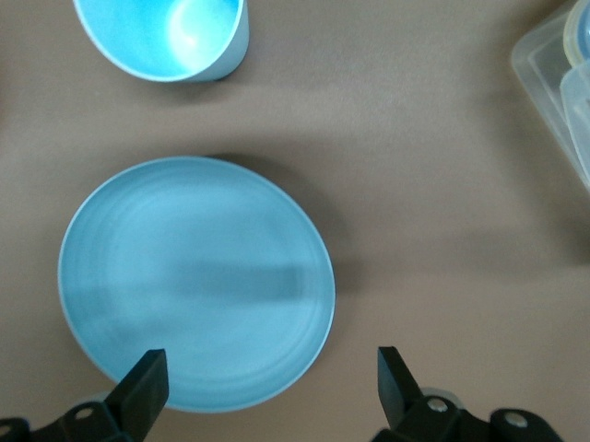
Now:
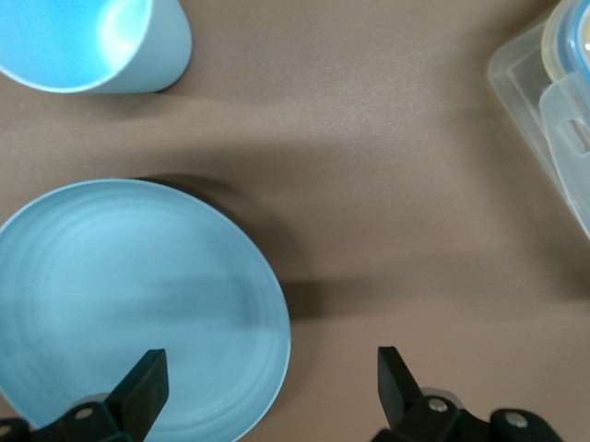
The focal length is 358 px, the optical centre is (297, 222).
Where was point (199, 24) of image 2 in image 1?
[255, 19]
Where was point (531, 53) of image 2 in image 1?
[551, 41]
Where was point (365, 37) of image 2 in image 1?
[402, 29]
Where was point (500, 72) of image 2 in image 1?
[522, 58]
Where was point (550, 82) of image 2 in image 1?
[570, 67]
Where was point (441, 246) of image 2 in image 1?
[466, 215]
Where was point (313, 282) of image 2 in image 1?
[353, 249]
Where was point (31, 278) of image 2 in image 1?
[103, 248]
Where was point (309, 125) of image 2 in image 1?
[351, 109]
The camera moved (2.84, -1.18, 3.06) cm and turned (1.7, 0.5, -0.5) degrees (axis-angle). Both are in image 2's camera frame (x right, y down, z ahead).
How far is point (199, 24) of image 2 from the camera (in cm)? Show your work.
Same point in image 1: (255, 19)
Lens distortion: small
With the camera's turn undone = (255, 19) rotated by (-1.7, -0.5, 0.5) degrees = (254, 32)
Parallax in x = 254 - 199 = 55 px
Pixels from centre = 254 - 297 = -43 px
Depth = (focal length * move right - pixels from centre * move ahead) / parallax = (358 * 2.84 - (-43) * 3.06) / 55 = (1016.72 - (-131.58)) / 55 = 1148.3 / 55 = 20.9 cm
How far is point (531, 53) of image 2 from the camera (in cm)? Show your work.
Same point in image 1: (551, 41)
Lens distortion: small
With the camera's turn undone = (551, 41) rotated by (-1.7, -0.5, 0.5) degrees = (544, 57)
Parallax in x = 544 - 531 = 13 px
Pixels from centre = 544 - 297 = 247 px
Depth = (focal length * move right - pixels from centre * move ahead) / parallax = (358 * 2.84 - 247 * 3.06) / 13 = (1016.72 - 755.82) / 13 = 260.9 / 13 = 20.1 cm
